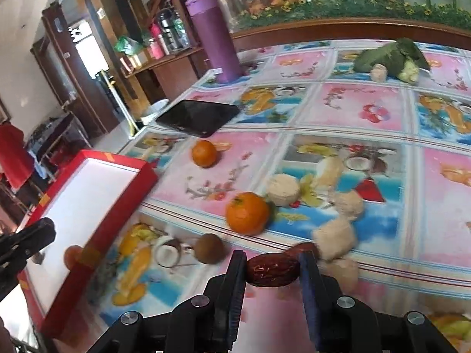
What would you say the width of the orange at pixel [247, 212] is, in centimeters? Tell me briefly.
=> About 3.3 cm across.
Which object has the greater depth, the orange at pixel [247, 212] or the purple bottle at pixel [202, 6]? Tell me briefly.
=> It would be the purple bottle.
